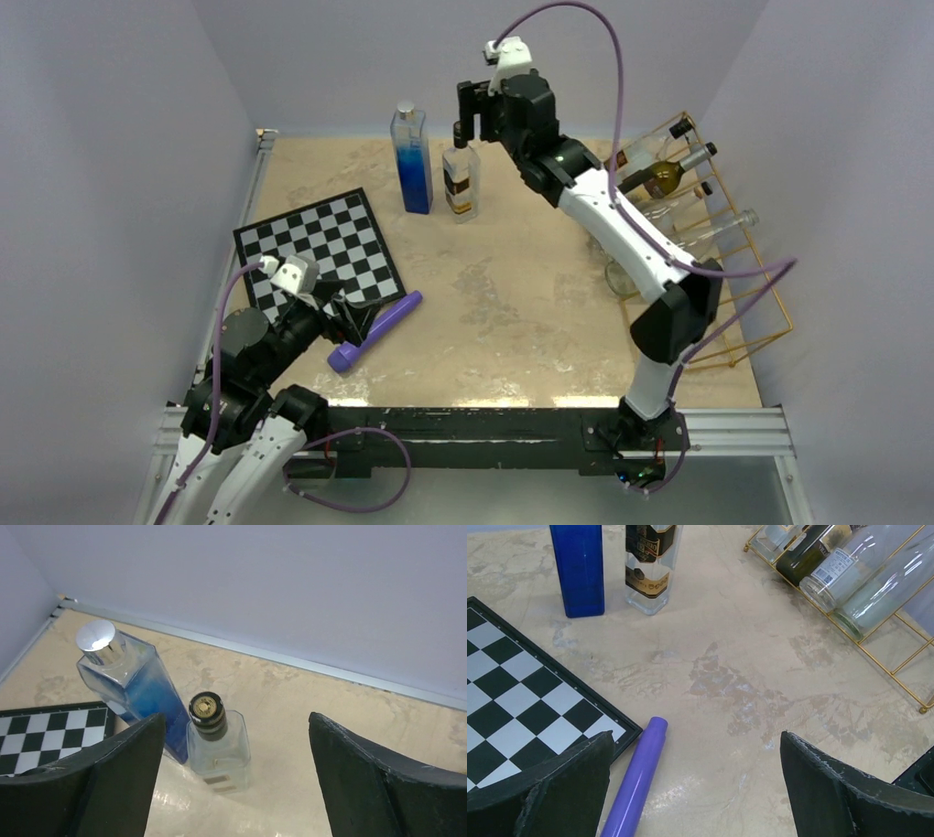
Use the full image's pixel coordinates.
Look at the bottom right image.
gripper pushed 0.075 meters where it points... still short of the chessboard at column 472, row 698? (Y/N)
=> Y
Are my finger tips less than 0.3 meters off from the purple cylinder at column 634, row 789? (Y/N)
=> Y
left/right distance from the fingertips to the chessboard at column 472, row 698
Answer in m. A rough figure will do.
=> 0.27 left
